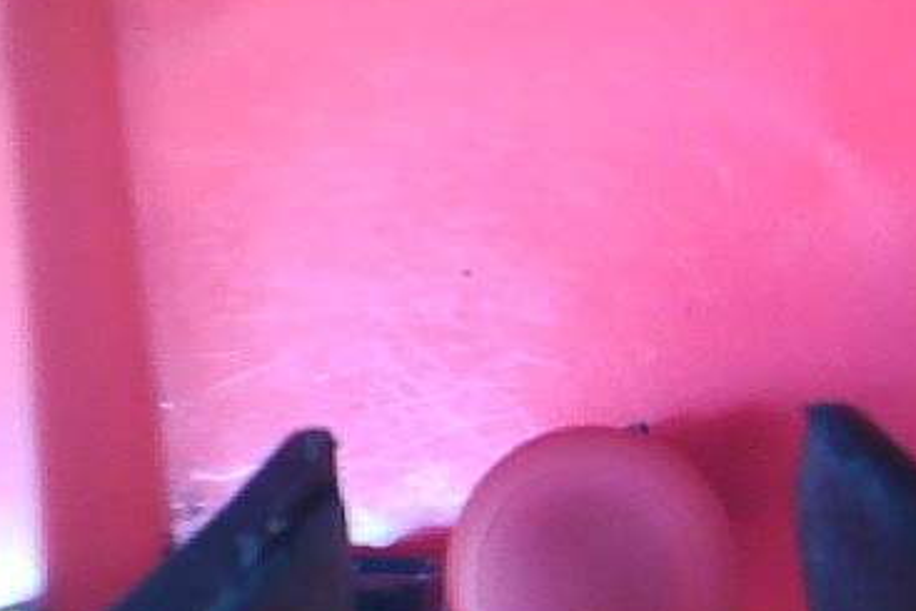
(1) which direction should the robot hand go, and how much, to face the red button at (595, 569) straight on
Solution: right by 0.1 cm; down by 3.3 cm
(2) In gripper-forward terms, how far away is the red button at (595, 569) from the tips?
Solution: approximately 3.4 cm
